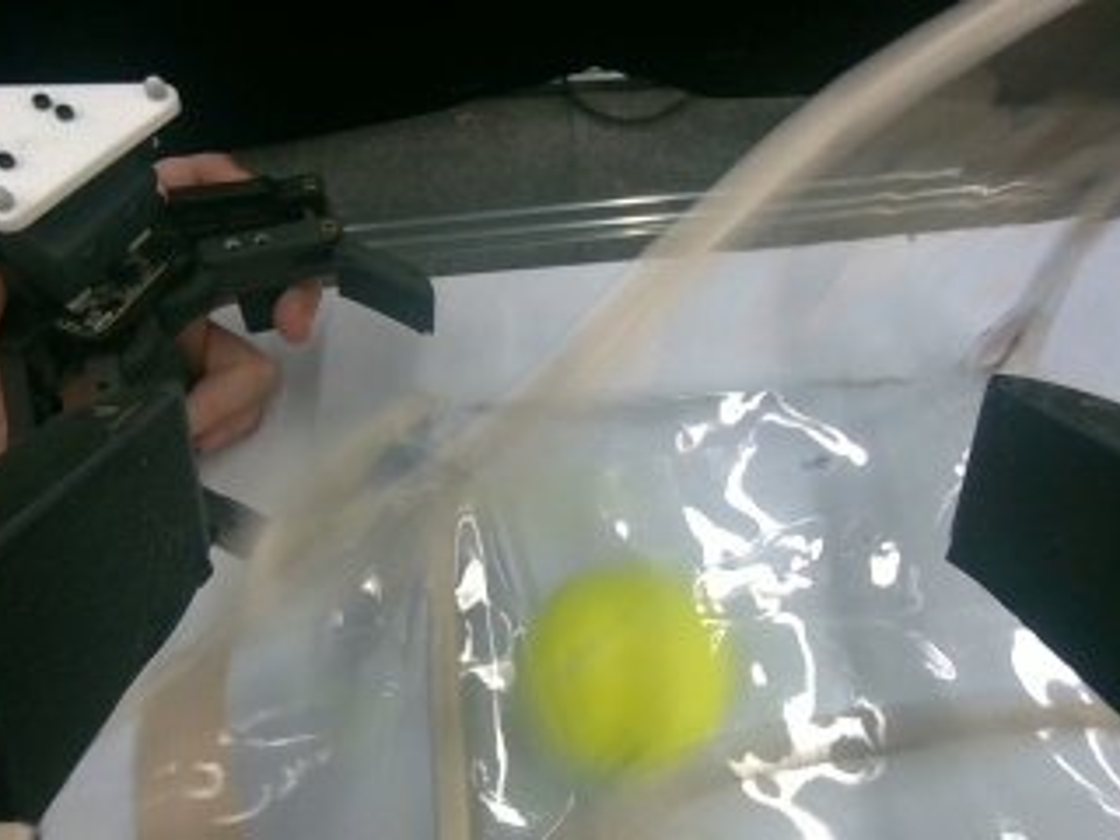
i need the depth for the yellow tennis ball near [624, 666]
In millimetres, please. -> 275 millimetres
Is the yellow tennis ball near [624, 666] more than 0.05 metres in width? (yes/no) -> yes
